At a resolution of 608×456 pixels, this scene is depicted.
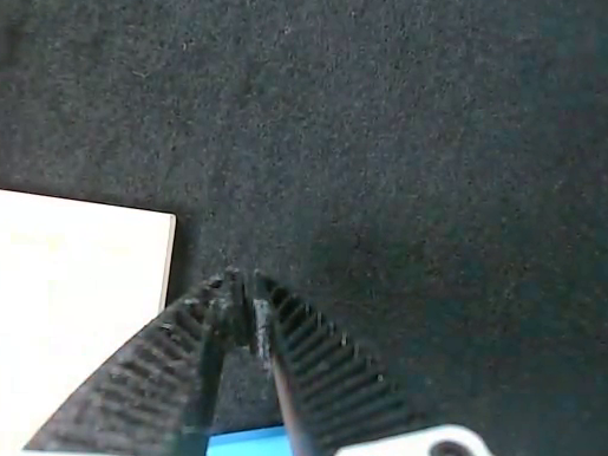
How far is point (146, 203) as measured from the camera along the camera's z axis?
0.509ft

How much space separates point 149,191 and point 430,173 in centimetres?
8.3

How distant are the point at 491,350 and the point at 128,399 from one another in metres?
0.111

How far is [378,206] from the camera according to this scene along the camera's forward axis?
0.158 m

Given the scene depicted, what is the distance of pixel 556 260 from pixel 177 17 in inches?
5.19

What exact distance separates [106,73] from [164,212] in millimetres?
44

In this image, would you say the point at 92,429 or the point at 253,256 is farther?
the point at 253,256

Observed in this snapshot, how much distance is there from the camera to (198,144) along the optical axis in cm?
15.6

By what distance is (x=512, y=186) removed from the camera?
0.160 meters

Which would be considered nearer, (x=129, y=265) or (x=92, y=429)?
(x=92, y=429)

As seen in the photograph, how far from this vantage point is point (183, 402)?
8.9 centimetres

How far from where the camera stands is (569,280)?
16.1cm

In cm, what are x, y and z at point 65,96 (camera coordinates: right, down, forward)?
(-6.9, -3.8, 15.3)

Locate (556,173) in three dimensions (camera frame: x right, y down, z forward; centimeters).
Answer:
(7.4, -1.6, 16.0)

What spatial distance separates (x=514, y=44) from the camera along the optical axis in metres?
0.159

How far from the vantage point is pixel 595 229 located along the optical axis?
161 millimetres

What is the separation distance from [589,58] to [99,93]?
14.4 cm

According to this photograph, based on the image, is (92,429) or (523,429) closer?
(92,429)

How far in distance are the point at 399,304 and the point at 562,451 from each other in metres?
0.065

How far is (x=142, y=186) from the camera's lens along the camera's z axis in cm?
15.5

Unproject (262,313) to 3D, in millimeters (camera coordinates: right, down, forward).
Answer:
(-9, 19, 119)
